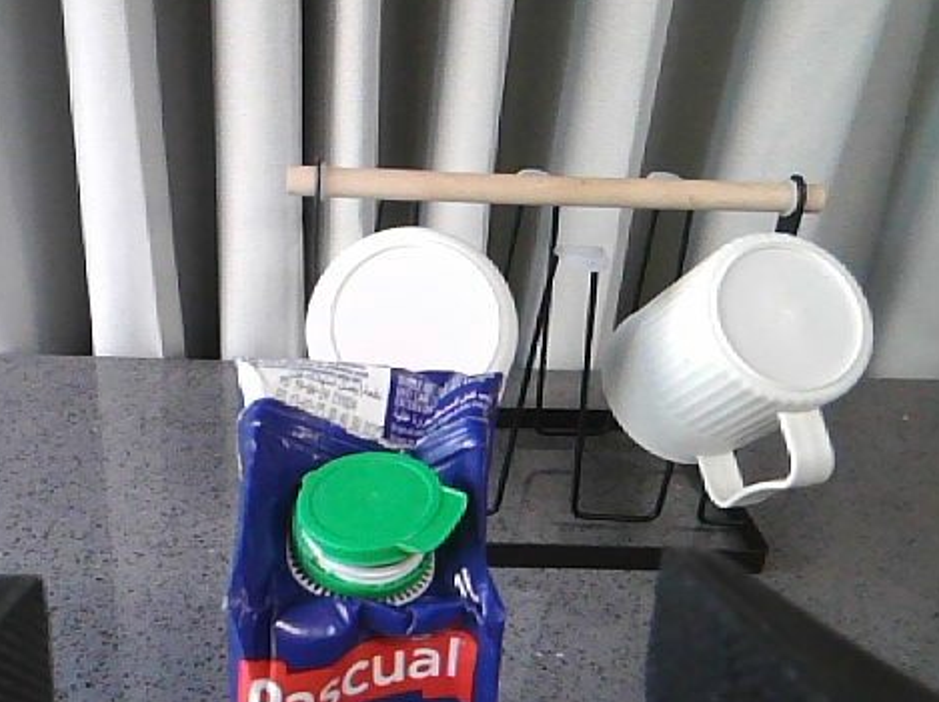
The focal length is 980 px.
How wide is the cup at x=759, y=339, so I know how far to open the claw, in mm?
About 111 mm
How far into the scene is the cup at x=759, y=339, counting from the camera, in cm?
About 39.2 cm
